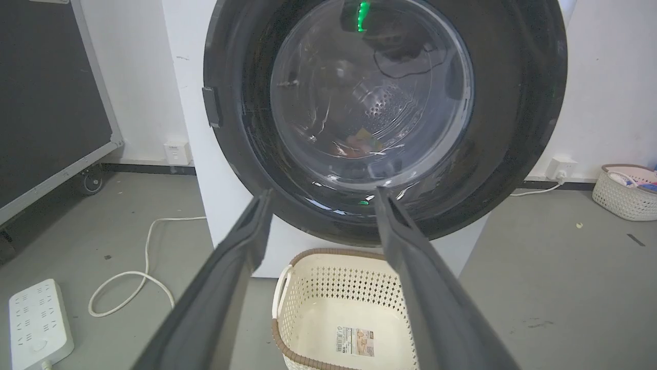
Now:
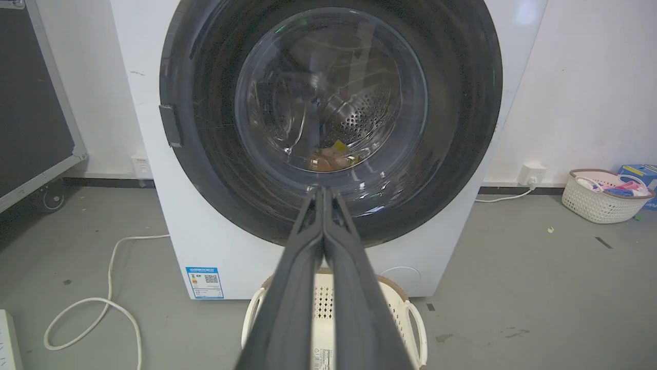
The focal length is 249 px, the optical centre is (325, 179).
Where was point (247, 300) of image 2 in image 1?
[275, 278]
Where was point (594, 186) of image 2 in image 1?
[628, 182]
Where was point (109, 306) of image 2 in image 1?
[146, 279]
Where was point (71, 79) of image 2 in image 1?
[110, 69]
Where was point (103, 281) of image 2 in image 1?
[140, 257]
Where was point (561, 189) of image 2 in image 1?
[592, 184]
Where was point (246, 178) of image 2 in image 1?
[279, 159]
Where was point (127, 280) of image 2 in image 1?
[162, 257]
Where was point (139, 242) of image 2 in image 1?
[172, 223]
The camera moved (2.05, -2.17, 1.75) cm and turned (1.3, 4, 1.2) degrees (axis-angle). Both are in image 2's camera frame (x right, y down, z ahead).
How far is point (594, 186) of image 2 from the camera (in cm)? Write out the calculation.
In image 1: (628, 182)
Lens distortion: too large to triangulate
Depth by eye ~ 98.8 cm
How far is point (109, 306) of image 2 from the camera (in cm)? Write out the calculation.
In image 1: (146, 279)
Lens distortion: too large to triangulate
Depth by eye ~ 59.6 cm
